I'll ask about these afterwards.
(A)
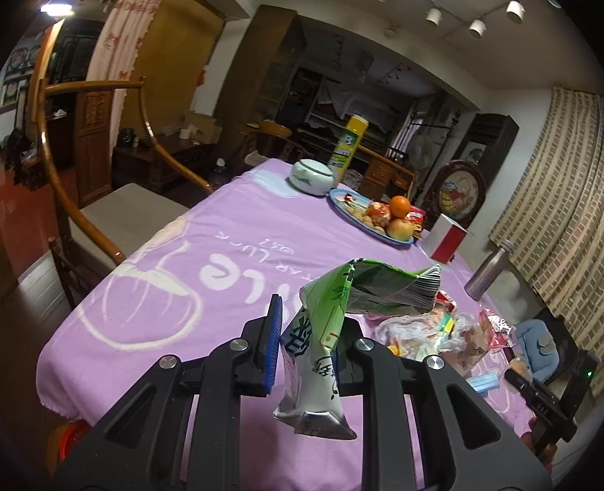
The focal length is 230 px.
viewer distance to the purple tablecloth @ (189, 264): 0.3 metres
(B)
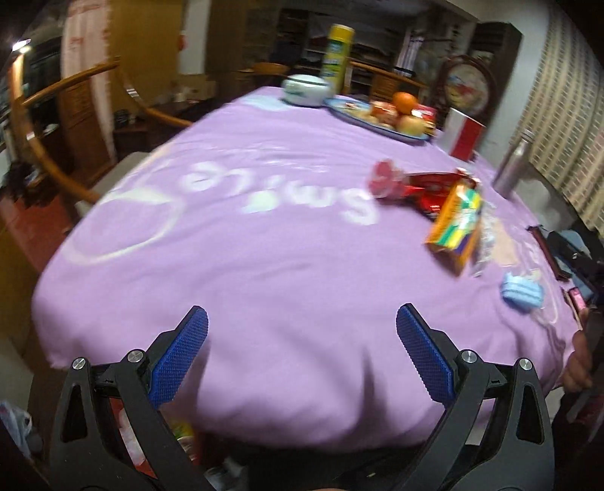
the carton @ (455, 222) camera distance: 0.2 metres
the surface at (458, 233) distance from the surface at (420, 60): 2.9 metres
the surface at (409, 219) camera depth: 0.3 metres
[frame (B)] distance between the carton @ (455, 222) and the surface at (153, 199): 0.3 metres
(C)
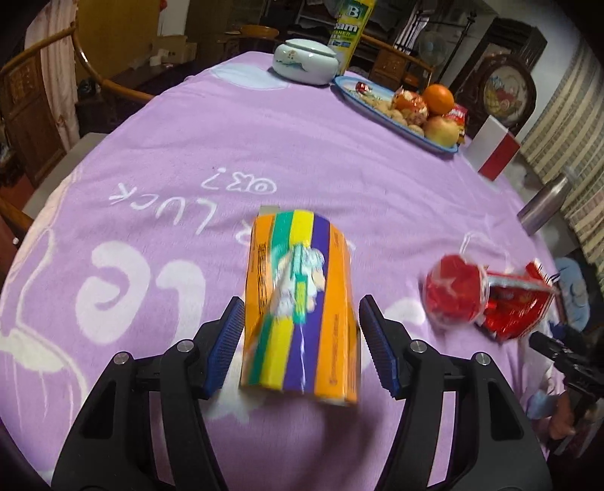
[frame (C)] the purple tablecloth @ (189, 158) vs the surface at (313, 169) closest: The purple tablecloth @ (189, 158)
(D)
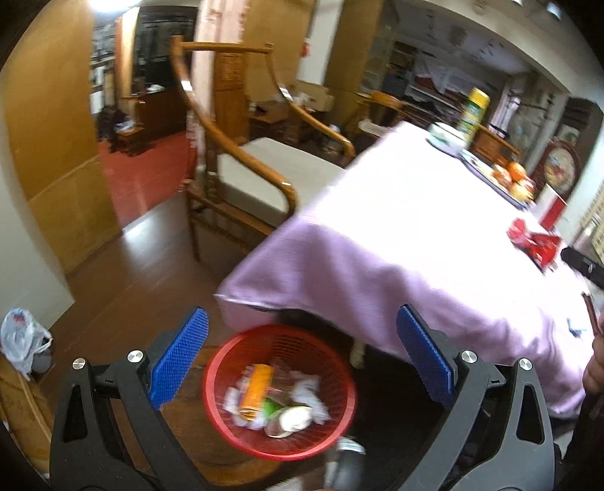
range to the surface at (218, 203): 0.7 metres
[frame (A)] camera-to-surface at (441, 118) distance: 2.6 metres
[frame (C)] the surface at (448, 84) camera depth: 1.5 metres
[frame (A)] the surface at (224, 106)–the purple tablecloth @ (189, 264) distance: 2.4 metres
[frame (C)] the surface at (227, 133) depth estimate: 0.2 metres
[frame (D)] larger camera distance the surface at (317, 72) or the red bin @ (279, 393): The surface at (317, 72)
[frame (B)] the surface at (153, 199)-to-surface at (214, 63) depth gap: 1.5 metres
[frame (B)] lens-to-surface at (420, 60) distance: 1.8 metres
